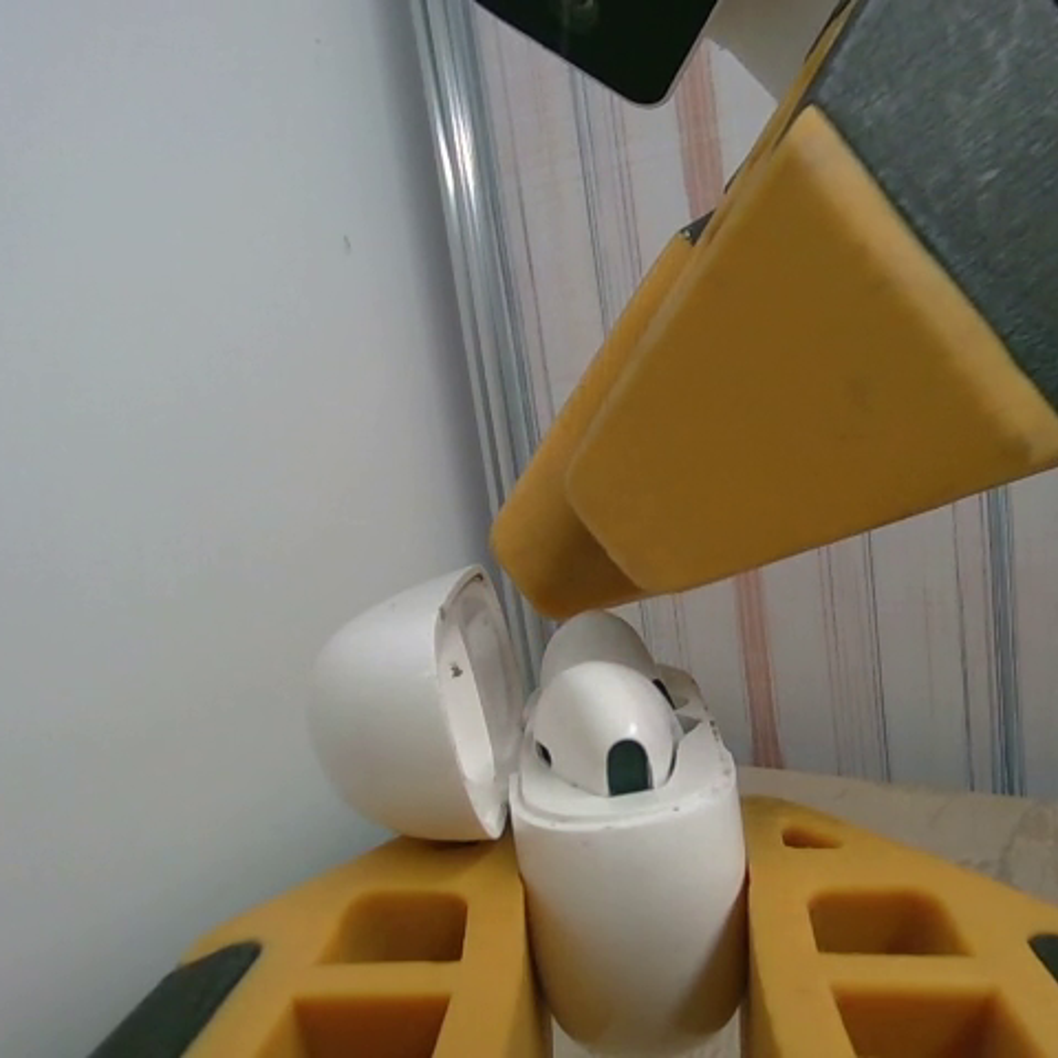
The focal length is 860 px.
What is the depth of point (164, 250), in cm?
65.3
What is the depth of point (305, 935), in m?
0.063
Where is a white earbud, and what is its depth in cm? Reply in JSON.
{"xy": [602, 721], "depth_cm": 7.2}
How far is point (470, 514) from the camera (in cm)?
97.0
